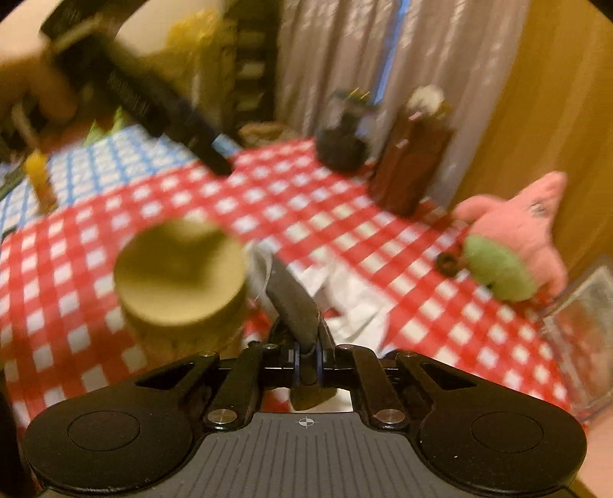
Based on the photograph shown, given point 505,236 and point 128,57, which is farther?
point 505,236

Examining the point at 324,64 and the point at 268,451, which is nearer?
the point at 268,451

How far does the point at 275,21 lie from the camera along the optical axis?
1.576 metres

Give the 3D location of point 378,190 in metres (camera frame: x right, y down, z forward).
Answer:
(0.130, -0.133, 0.494)

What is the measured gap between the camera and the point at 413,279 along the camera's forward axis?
385mm

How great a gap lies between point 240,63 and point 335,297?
211.1 centimetres

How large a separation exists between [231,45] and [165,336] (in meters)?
2.145

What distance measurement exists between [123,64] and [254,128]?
82.19 inches

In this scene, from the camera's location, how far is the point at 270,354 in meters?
0.094

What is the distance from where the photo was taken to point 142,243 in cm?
16.1

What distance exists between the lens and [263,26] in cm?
157.0

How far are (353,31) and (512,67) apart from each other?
136.8 centimetres

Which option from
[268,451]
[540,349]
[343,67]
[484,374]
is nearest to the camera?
[268,451]

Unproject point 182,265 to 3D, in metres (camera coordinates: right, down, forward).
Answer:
(-0.072, 0.000, 0.156)

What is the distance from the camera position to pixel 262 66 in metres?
1.824

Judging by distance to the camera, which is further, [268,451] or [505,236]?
[505,236]

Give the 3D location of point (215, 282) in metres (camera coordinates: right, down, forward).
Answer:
(-0.050, 0.010, 0.154)

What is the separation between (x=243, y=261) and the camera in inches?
6.60

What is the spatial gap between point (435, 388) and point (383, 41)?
5.476ft

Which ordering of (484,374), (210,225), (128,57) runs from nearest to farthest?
(128,57)
(210,225)
(484,374)

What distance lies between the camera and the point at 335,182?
1.739ft

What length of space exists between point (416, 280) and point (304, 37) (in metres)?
1.927

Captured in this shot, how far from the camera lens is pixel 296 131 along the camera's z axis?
192.4cm
